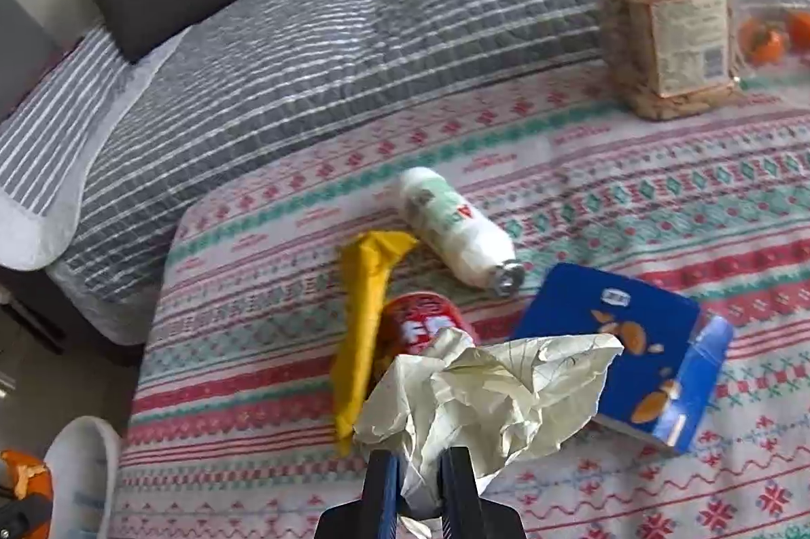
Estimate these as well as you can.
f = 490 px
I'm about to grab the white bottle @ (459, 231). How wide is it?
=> 3.7 centimeters.
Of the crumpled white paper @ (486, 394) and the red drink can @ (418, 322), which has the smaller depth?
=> The crumpled white paper.
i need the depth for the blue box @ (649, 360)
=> 21.1 centimeters.
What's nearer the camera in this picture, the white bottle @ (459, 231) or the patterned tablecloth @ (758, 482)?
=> The patterned tablecloth.
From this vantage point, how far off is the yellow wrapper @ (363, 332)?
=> 24.5 centimeters.
